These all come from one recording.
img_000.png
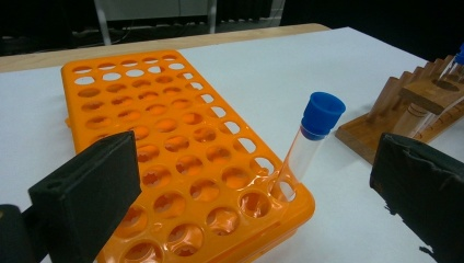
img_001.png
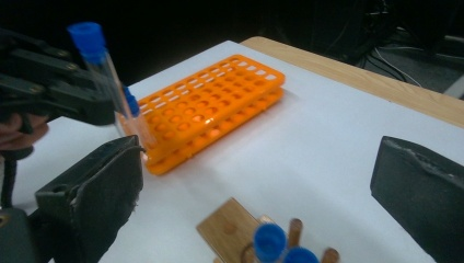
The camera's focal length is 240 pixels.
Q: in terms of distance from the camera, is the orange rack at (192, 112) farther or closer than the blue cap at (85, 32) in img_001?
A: Farther.
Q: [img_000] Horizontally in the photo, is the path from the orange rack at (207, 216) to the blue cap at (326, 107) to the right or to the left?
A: Right.
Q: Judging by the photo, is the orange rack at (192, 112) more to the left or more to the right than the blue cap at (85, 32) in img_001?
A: Right.
